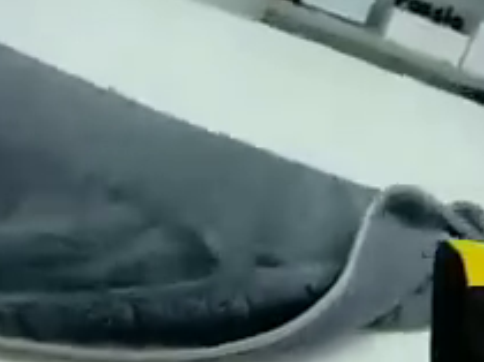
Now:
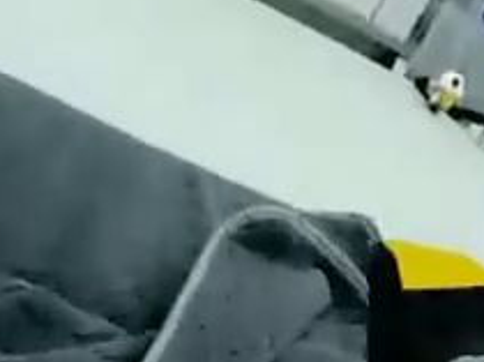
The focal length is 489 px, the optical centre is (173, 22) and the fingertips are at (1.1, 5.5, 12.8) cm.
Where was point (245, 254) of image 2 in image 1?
[393, 218]
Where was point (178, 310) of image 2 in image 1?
[356, 250]
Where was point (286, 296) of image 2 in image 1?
[424, 247]
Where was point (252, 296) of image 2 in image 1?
[401, 243]
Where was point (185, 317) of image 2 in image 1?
[361, 255]
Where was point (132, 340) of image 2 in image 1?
[326, 267]
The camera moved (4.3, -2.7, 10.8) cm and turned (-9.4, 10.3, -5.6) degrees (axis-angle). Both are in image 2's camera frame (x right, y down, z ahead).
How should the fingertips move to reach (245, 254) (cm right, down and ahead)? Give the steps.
In image 1: (393, 218)
Lens distortion: too large to triangulate
Depth ≈ 23.6 cm
Right of the camera ≈ 3.8 cm
Down from the camera ≈ 12.3 cm
From the fingertips = (right, down, depth) − fingertips = (3.8, 12.3, 23.6) − (1.1, 5.5, 12.8) = (2.7, 6.8, 10.8) cm
Between the fingers? no
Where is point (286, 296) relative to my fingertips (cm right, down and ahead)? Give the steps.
In image 1: (424, 247)
Lens distortion: too large to triangulate
Depth ≈ 22.5 cm
Right of the camera ≈ 6.0 cm
Down from the camera ≈ 14.5 cm
From the fingertips = (right, down, depth) − fingertips = (6.0, 14.5, 22.5) − (1.1, 5.5, 12.8) = (4.9, 9.0, 9.7) cm
Between the fingers? no
